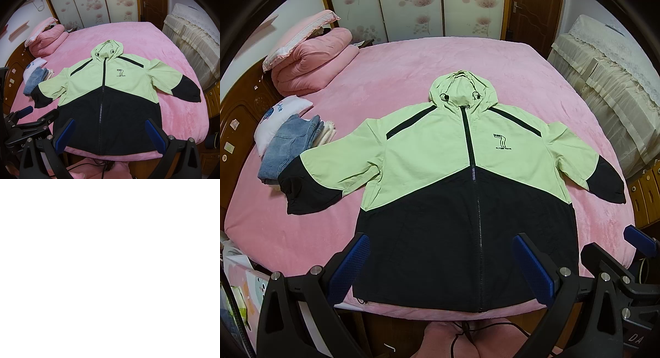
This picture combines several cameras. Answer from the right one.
[request] Roughly how far is the hooded jacket at 462,176 from the pink bed at 412,69 in the actual scene? Roughly is fine.
[reply] about 702 mm
[request] Tell me if the hooded jacket at 462,176 is farther away than the pink bed at 412,69. Yes or no?
[reply] no
[request] Need depth of the spot at 442,210 from the camera. Roughly is fine.
[reply] about 390 mm
